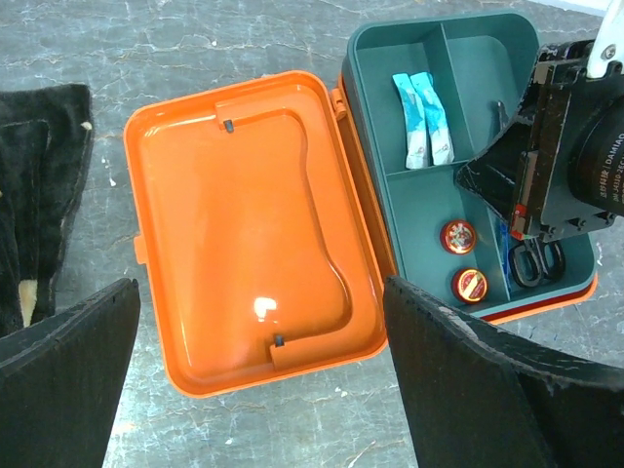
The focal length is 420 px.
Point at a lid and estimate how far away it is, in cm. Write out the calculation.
Position in the image: (253, 249)
Endpoints: (213, 91), (287, 375)
Span in the image = sqrt((287 - 213)^2 + (375 - 91)^2) = 293 px
Actual span ≈ 22.0 cm
Depth = focal length * actual span / span in the image = 420 * 22.0 / 293 = 31.5 cm
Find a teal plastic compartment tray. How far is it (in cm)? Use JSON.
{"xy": [475, 49], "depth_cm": 33.9}
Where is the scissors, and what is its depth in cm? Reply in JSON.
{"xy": [538, 258], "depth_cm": 31.4}
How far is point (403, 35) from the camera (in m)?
0.31
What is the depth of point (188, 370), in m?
0.30
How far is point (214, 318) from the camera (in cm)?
31.0
